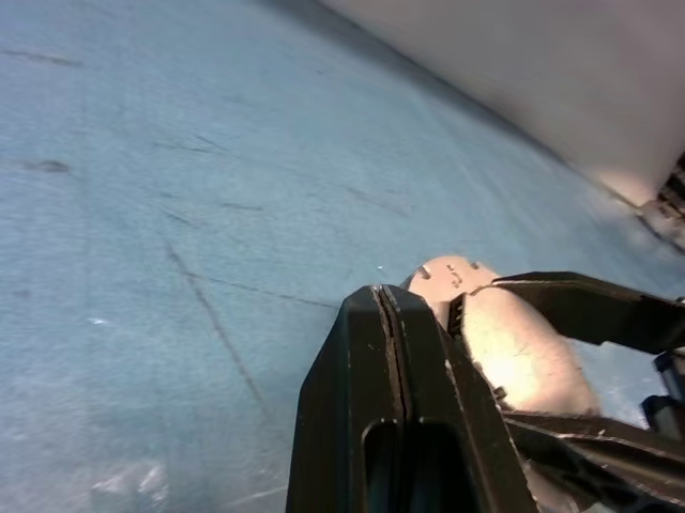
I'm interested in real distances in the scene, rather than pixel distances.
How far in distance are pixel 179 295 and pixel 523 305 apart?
12.4cm

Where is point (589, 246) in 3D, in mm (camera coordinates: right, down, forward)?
(284, -16, 484)

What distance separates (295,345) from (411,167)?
0.21m

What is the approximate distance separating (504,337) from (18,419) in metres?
0.14

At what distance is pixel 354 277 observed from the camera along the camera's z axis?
0.20 metres

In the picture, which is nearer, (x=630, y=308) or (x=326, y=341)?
(x=326, y=341)

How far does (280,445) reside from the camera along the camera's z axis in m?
0.12

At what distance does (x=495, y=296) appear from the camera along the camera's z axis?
15.6 centimetres

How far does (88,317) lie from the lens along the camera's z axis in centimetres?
11.1

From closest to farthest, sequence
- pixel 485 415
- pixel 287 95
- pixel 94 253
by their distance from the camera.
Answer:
pixel 485 415 → pixel 94 253 → pixel 287 95

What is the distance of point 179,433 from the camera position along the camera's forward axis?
107 mm

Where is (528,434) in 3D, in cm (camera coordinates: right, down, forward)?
(4.8, 4.5, 10.8)

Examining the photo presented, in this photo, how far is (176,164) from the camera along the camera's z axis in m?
0.17

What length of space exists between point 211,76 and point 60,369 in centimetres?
18.6

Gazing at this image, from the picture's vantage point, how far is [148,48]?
0.21 m

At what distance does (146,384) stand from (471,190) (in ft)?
1.04

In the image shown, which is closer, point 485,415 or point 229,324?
point 485,415

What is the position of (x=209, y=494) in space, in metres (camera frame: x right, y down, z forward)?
(-0.033, 0.058, 0.103)

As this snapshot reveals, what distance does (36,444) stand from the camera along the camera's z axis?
0.09m

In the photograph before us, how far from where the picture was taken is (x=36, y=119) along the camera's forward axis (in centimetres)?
14.4

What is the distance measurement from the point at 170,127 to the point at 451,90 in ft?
1.52

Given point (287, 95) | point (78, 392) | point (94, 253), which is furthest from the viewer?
point (287, 95)
